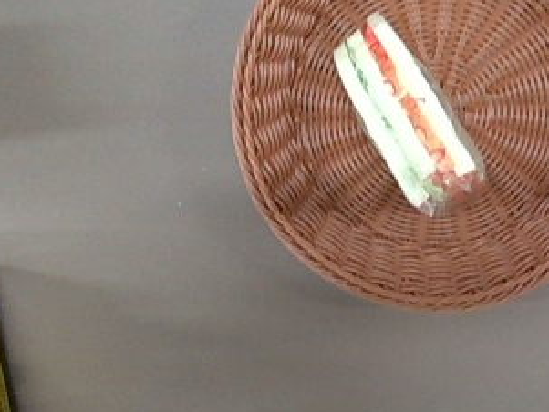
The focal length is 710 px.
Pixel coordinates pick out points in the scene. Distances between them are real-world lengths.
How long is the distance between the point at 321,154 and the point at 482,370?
0.232m

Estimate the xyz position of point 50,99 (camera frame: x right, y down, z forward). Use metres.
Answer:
(-0.173, -0.083, 0.598)

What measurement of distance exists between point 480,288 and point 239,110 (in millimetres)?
222

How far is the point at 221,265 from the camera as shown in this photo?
60.5 cm

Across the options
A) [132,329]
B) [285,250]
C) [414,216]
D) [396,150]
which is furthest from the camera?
[132,329]

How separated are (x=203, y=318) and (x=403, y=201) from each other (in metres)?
0.203

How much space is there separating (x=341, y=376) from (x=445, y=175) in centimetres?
25.3

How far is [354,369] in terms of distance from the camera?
0.606 meters

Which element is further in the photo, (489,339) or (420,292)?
(489,339)

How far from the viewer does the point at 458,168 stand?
1.390 ft

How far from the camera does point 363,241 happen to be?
55.6cm

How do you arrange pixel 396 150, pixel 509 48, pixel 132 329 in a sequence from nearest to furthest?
pixel 396 150, pixel 509 48, pixel 132 329

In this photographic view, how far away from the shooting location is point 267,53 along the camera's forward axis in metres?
0.512

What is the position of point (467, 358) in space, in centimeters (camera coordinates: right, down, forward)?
(16.5, 13.1, 58.4)

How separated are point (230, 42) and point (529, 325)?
1.089 ft

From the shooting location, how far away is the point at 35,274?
0.640 meters

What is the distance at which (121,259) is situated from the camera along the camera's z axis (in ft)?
2.038

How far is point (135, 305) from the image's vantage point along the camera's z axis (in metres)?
0.629

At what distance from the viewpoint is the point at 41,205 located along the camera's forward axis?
62.3cm

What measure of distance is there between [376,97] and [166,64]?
0.185 m

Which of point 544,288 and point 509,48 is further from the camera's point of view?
point 544,288

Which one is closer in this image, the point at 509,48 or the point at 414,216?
the point at 509,48

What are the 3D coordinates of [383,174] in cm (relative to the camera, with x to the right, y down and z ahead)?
(8.6, -2.5, 54.6)
